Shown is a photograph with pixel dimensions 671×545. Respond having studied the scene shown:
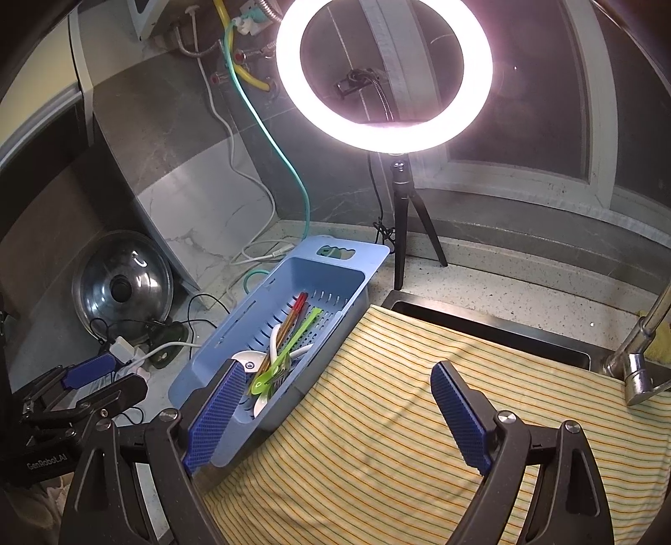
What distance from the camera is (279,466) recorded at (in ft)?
0.780

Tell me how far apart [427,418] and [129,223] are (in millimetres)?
785

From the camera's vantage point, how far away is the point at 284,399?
284 mm

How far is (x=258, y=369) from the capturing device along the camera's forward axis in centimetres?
36.0

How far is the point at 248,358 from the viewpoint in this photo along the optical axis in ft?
1.263

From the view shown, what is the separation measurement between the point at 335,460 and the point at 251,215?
57.9cm

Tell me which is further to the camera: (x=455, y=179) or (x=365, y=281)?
(x=455, y=179)

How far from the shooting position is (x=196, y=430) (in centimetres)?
6.6

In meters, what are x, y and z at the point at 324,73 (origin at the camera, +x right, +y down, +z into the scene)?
(-0.019, -0.314, 0.278)

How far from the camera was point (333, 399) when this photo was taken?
11.48 inches

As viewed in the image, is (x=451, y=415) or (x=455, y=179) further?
(x=455, y=179)

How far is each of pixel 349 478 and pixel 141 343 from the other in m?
0.626

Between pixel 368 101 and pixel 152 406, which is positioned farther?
pixel 152 406

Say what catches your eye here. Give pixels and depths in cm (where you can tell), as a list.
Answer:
- yellow striped cloth (419, 439): 22.7 cm
- silver faucet (641, 348)

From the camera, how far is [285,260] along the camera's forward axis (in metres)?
0.452

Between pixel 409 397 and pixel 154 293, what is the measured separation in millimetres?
657

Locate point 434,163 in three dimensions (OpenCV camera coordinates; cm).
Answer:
(19.5, -25.6, 45.1)

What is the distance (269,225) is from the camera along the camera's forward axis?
0.667 meters
